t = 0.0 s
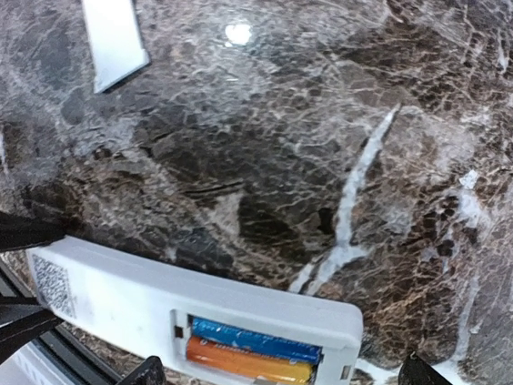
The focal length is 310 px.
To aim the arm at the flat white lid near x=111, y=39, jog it three inches left and four inches up.
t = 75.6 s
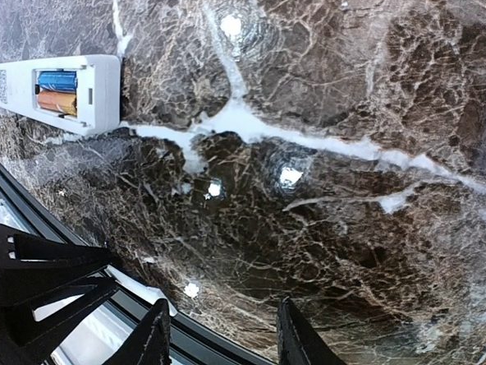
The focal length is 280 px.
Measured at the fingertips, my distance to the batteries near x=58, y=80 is five inches.
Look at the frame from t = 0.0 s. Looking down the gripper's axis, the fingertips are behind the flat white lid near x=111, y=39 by two inches.
